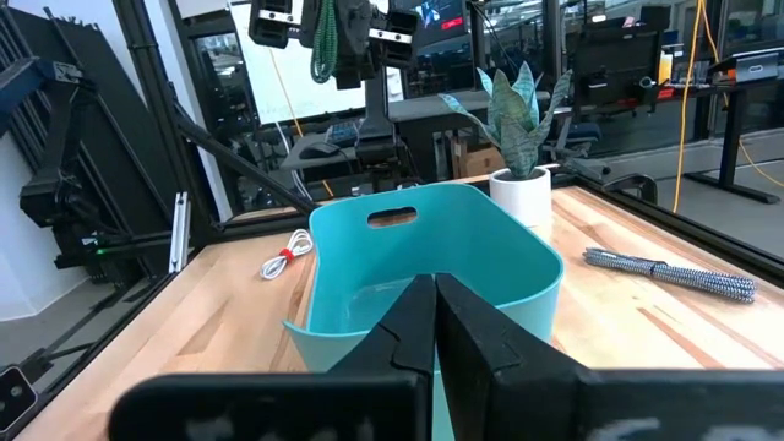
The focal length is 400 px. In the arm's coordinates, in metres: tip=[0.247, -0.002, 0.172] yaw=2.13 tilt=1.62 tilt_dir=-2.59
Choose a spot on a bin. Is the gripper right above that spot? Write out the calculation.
Bin: pixel (422, 265)
Where the gripper would land: below the image
Offset right in the image: about -0.002 m
Offset up in the image: about 0.348 m
Image right, in the arm's axes = (cos(yaw), sin(yaw)) = (cos(2.13), sin(2.13)) = (-0.531, 0.848)
Image up, in the arm's axes = (-sin(yaw), cos(yaw)) = (-0.848, -0.531)
Move = offset right * image right + offset up * image up = -0.002 * (-0.531, 0.848) + 0.348 * (-0.848, -0.531) = (-0.294, -0.186) m
Goal = tip + move = (0.247, -0.002) + (-0.294, -0.186) = (-0.047, -0.188) m
Length of the move = sqrt((-0.294)^2 + (-0.186)^2) = 0.348 m
Lined up (within 0.02 m)? 0.348 >= 0.02, so no
